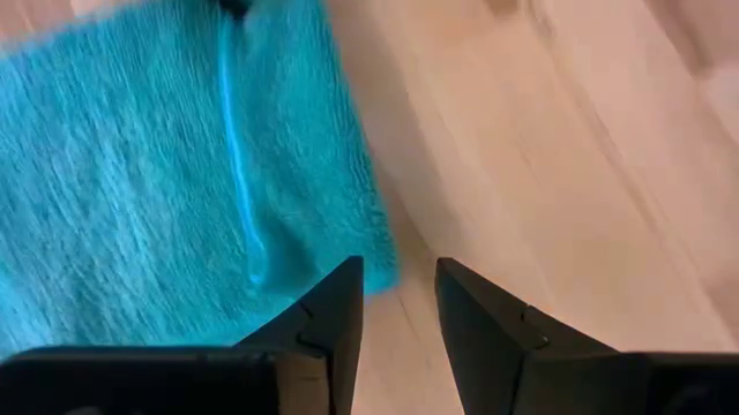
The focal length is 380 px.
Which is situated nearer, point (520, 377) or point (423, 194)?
point (520, 377)

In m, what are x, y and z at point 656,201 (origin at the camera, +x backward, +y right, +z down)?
(-0.124, 0.095, -0.003)

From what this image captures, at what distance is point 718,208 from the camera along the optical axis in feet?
0.401

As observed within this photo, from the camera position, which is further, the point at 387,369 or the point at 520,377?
the point at 387,369

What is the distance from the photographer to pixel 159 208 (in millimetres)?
139

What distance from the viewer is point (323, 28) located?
13.6 centimetres

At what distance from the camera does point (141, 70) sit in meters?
0.140

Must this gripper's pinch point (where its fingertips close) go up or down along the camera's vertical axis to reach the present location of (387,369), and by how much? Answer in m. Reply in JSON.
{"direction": "down", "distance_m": 0.036}

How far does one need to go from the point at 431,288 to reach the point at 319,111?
0.246 feet

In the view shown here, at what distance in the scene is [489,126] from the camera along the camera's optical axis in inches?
5.28

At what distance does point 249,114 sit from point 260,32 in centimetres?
3.1

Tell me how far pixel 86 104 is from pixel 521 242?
0.168m

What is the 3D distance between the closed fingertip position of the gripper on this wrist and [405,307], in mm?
26

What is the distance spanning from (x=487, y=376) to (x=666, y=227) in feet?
0.310

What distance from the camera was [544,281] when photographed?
0.125 m

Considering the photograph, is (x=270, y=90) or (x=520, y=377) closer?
(x=520, y=377)

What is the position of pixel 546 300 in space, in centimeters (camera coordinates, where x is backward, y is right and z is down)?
(-12.6, 5.9, 3.0)

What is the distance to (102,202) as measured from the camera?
0.139 m

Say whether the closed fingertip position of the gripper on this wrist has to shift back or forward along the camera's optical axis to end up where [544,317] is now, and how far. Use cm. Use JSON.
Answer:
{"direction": "back", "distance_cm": 4.0}

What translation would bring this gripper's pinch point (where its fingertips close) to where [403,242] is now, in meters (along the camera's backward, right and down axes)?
(-0.024, 0.001, -0.008)

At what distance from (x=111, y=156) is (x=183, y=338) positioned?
7.4 centimetres

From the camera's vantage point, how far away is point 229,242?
139 millimetres

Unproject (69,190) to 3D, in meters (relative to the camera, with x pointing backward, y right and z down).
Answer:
(-0.139, -0.114, -0.008)

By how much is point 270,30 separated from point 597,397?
0.144 metres

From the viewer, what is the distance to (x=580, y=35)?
5.29 inches
